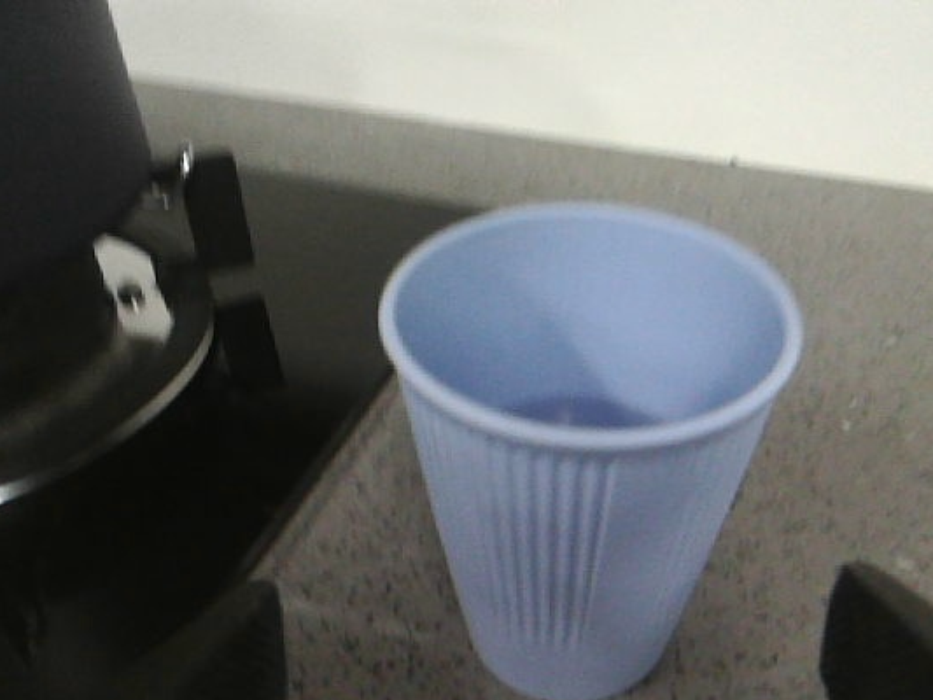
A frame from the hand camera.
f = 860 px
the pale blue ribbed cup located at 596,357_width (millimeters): 75
